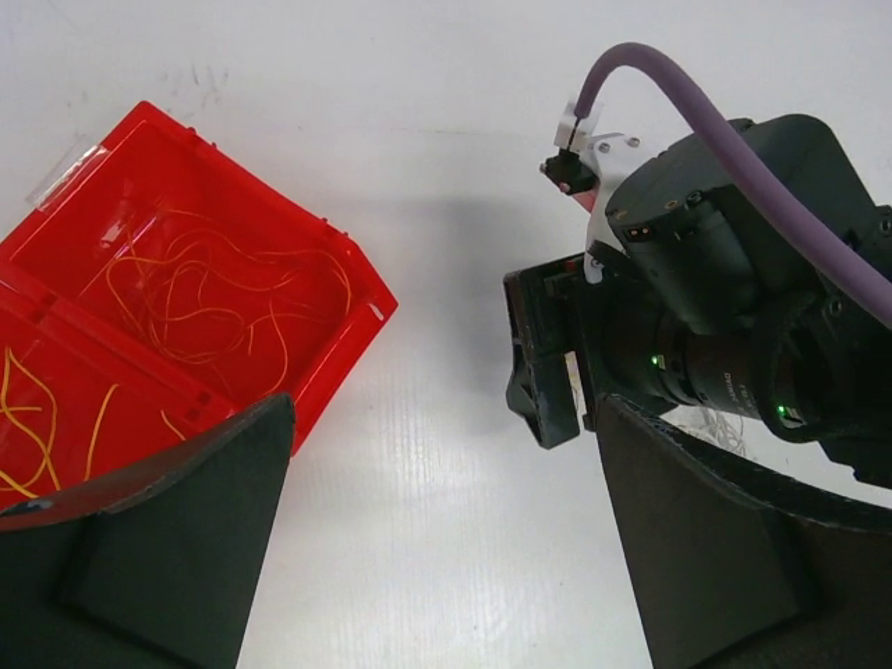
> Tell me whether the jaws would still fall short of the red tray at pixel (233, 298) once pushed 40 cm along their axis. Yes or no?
no
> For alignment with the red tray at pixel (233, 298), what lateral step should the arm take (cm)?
14.0 cm to the left.
